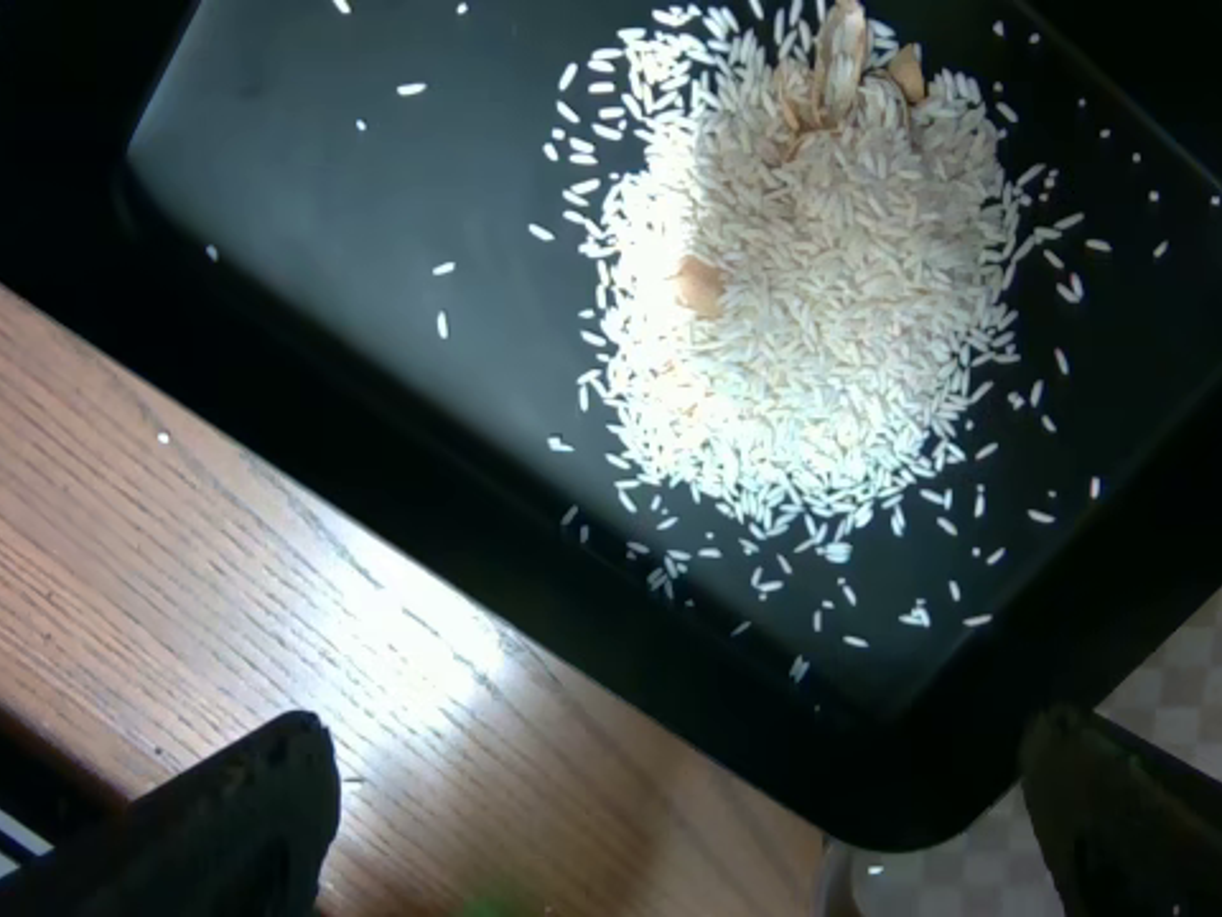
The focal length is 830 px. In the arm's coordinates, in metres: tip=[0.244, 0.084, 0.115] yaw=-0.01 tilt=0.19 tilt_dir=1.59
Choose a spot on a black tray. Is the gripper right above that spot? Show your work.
Black tray: pixel (115, 156)
Going straight down, the gripper lands at: (673, 463)
Gap right in the image ≈ -0.135 m
Gap up in the image ≈ 0.074 m
Image right, in the arm's axes = (cos(yaw), sin(yaw)) = (cos(-0.01), sin(-0.01)) = (1.000, -0.010)
Image up, in the arm's axes = (-sin(yaw), cos(yaw)) = (0.010, 1.000)
Move = gap right × image right + gap up × image up = -0.135 × (1.000, -0.010) + 0.074 × (0.010, 1.000) = (-0.134, 0.075) m
Target = tip + move = (0.244, 0.084) + (-0.134, 0.075) = (0.110, 0.159) m
Length of the move = √((-0.134)² + 0.075²) = 0.154 m
Lined up (within 0.02 m)? 0.154 ≥ 0.02, so no
